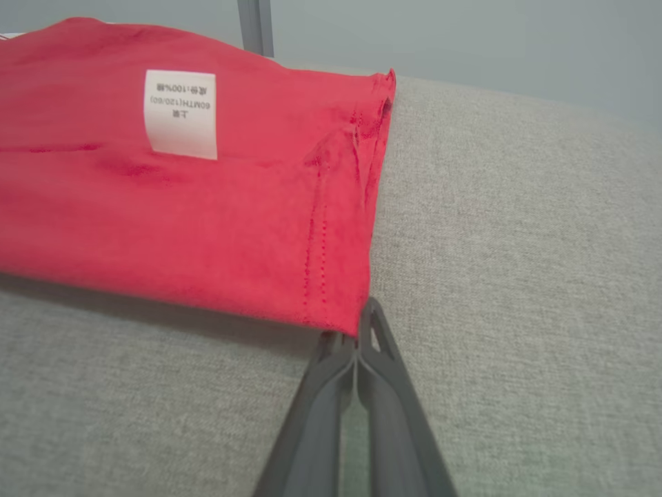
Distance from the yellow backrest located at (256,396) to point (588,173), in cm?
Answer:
Yellow backrest not visible
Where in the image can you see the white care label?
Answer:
(180,114)
